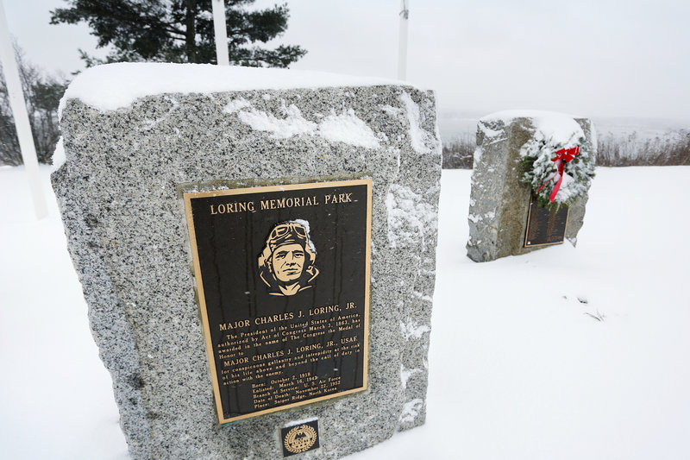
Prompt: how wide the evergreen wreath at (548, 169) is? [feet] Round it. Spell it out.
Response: Two feet

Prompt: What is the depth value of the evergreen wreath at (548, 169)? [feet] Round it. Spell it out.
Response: Nine feet

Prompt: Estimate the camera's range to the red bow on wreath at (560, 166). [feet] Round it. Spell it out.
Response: Nine feet

